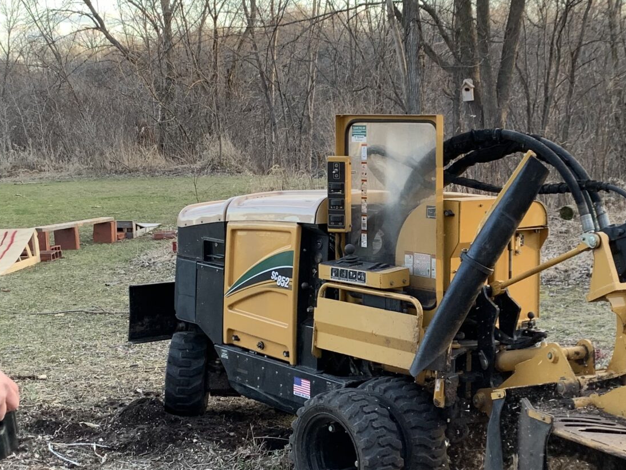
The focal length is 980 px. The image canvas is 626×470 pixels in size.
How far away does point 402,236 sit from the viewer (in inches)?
201

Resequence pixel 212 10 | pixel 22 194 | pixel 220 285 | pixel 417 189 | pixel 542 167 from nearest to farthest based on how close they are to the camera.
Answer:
1. pixel 542 167
2. pixel 417 189
3. pixel 220 285
4. pixel 22 194
5. pixel 212 10

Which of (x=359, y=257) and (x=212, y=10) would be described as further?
(x=212, y=10)

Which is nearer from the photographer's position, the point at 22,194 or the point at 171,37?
the point at 22,194

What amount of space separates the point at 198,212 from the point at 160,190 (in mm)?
16716

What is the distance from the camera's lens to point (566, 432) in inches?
154

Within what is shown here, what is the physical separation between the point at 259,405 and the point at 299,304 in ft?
5.97

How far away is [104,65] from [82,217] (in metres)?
17.0

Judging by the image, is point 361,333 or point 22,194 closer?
point 361,333

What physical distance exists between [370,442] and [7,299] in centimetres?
831

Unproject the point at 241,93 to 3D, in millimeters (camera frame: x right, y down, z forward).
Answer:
(-1965, -3973, 28908)

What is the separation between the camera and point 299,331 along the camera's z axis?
5680 mm

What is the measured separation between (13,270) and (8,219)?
5.02m

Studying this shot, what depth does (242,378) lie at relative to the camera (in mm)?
6210

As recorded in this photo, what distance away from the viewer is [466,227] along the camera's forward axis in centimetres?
483

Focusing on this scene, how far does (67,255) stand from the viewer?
610 inches

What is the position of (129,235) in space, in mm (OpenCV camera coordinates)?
(-3048, 44, 16967)

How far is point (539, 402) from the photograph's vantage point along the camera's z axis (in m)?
4.44

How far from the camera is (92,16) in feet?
105

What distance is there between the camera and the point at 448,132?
706 inches

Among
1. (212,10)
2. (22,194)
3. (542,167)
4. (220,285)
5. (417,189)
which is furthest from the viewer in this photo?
(212,10)

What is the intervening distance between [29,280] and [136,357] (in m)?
5.26

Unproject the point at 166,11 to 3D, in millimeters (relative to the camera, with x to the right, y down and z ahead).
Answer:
(-4096, -6322, 29452)
